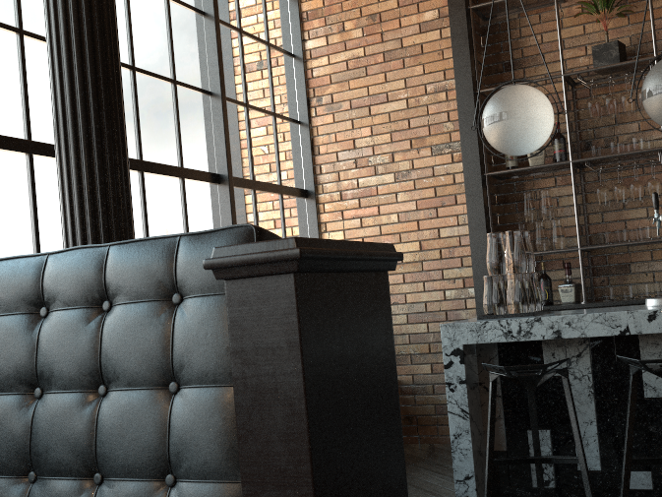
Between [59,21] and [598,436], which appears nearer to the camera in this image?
[59,21]

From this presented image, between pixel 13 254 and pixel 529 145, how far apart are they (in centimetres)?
244

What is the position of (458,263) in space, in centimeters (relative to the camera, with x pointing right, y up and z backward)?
(88, -10, -606)

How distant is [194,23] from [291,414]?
433 cm

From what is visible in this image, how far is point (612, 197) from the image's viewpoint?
19.4 ft

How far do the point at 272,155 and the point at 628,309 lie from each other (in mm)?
2947

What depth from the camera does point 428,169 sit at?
6.17 metres

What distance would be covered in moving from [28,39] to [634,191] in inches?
148

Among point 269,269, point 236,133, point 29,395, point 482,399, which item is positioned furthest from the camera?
point 236,133

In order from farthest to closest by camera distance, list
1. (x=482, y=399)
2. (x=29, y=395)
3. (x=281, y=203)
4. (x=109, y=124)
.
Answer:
(x=281, y=203)
(x=482, y=399)
(x=109, y=124)
(x=29, y=395)

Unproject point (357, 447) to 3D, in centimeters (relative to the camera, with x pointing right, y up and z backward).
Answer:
(5, -37, -161)

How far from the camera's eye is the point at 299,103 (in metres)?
6.57

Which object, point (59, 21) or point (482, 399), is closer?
point (59, 21)

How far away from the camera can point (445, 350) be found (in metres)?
4.08

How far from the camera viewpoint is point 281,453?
1459mm

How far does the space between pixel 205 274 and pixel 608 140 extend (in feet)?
16.2

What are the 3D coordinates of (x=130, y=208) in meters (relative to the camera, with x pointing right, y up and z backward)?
(-0.57, 0.11, -2.44)

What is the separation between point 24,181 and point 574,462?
2701mm

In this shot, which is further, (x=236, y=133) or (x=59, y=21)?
(x=236, y=133)

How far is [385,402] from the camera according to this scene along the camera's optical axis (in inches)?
69.0

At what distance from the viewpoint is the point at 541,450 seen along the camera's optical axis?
161 inches

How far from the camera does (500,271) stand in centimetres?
430

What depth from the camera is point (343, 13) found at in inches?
254
